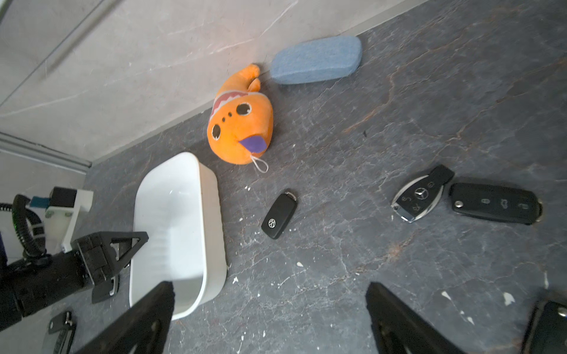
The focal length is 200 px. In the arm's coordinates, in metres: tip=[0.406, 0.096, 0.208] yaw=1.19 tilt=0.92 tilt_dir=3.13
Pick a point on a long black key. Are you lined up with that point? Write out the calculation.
Long black key: at (493, 202)
Where the gripper would land, going straight down: (337, 272)
Gap right in the picture ≈ 0.163 m
Gap up in the picture ≈ 0.066 m
Picture right, in the arm's axes = (cos(yaw), sin(yaw)) = (cos(1.19), sin(1.19)) = (0.372, 0.928)
Picture up, in the arm's axes = (-sin(yaw), cos(yaw)) = (-0.928, 0.372)
Move = gap right × picture right + gap up × picture up = 0.163 × (0.372, 0.928) + 0.066 × (-0.928, 0.372) = (-0.001, 0.176) m
Target = tip + move = (0.406, 0.096) + (-0.001, 0.176) = (0.405, 0.272) m
Distance to move = √((-0.001)² + 0.176²) = 0.176 m
Lined up (within 0.02 m)? 0.176 ≥ 0.02, so no
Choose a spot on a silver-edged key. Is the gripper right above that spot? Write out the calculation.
Silver-edged key: at (419, 198)
Where the gripper would land, going straight down: (337, 272)
Gap right in the picture ≈ 0.103 m
Gap up in the picture ≈ 0.077 m
Picture right, in the arm's axes = (cos(yaw), sin(yaw)) = (cos(1.19), sin(1.19)) = (0.372, 0.928)
Picture up, in the arm's axes = (-sin(yaw), cos(yaw)) = (-0.928, 0.372)
Move = gap right × picture right + gap up × picture up = 0.103 × (0.372, 0.928) + 0.077 × (-0.928, 0.372) = (-0.033, 0.124) m
Target = tip + move = (0.406, 0.096) + (-0.033, 0.124) = (0.373, 0.220) m
Distance to move = √((-0.033)² + 0.124²) = 0.128 m
Lined up (within 0.02 m)? 0.128 ≥ 0.02, so no
